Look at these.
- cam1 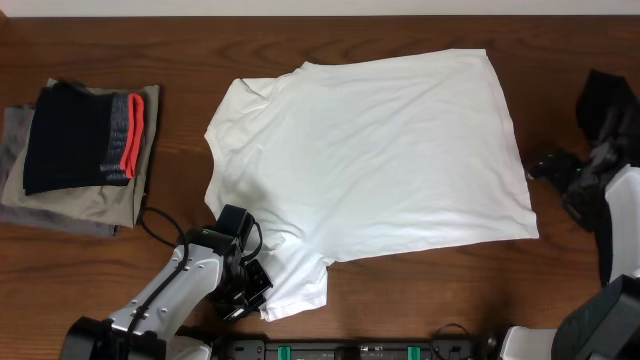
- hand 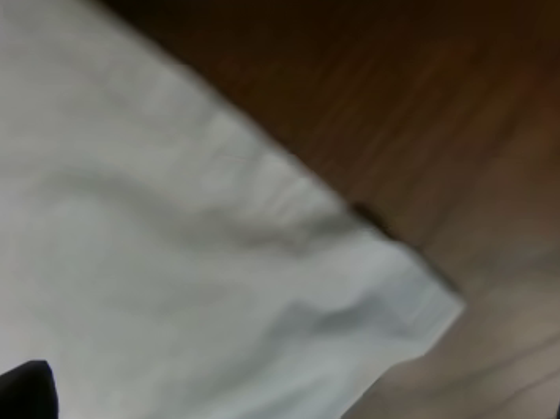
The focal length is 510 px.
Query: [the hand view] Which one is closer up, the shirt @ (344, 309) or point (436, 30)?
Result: Point (436, 30)
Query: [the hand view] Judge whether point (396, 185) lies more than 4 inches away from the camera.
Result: Yes
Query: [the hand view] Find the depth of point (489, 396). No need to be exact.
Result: Roughly 8 inches
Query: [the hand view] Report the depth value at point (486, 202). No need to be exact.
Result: Roughly 7 inches
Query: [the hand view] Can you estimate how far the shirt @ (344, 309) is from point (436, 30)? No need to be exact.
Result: Roughly 4 inches
